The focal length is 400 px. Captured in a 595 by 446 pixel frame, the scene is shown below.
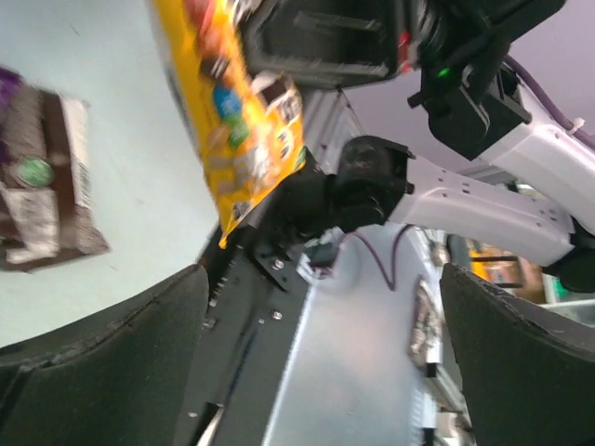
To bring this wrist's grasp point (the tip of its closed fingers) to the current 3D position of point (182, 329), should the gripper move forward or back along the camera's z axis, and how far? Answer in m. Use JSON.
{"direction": "back", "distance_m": 0.025}

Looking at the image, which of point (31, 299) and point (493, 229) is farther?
point (493, 229)

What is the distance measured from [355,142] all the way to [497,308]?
1.148 ft

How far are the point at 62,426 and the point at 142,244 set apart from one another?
10.51 inches

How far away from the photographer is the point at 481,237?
0.416m

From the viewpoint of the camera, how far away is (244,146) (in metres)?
0.155

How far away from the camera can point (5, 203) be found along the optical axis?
232mm

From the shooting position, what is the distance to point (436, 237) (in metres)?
1.011

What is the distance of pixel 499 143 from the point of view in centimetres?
31.8

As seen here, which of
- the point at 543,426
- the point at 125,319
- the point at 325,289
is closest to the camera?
the point at 543,426

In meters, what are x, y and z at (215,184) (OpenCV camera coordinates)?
(-0.033, -0.015, 0.163)

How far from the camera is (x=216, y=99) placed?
14.6cm

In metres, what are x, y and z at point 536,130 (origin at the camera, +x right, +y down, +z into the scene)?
(0.194, -0.075, 0.308)

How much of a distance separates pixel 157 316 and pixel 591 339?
0.328 ft

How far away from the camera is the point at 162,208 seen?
1.141ft

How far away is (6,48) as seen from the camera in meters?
0.275

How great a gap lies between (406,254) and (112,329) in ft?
2.541

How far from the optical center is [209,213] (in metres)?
0.392

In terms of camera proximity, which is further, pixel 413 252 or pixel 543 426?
pixel 413 252

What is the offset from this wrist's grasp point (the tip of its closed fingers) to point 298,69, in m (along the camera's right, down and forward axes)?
(-0.009, -0.086, 0.026)

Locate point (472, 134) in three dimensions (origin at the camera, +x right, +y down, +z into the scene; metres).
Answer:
(0.140, -0.071, 0.308)

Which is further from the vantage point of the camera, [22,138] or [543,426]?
[22,138]

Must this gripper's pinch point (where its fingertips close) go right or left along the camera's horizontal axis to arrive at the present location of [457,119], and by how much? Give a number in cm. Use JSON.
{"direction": "right", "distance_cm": 11.4}

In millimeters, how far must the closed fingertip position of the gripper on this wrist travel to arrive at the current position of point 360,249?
498

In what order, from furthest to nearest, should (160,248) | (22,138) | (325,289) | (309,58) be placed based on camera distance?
(325,289), (160,248), (22,138), (309,58)

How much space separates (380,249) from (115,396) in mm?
650

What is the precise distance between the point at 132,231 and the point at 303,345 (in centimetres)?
23.7
